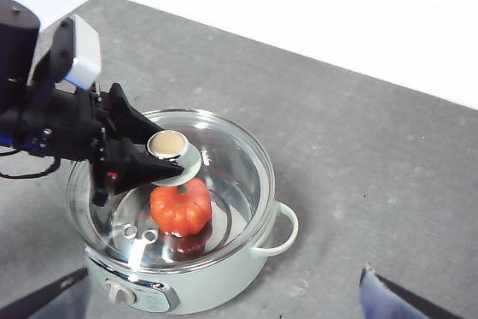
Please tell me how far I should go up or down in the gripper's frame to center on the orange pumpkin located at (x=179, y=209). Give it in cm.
10.2 down
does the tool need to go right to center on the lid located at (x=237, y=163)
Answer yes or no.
Yes
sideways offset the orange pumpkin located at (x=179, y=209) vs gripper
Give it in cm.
5.6 to the left
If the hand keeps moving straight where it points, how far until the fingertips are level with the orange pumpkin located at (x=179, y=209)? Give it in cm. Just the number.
31.4
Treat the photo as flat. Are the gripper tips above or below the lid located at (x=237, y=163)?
Below
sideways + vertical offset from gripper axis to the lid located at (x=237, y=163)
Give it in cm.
1.6 to the right / 6.5 down
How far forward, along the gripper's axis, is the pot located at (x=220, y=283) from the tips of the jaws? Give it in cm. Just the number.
25.4
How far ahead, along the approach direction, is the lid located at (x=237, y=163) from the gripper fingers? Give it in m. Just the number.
0.389
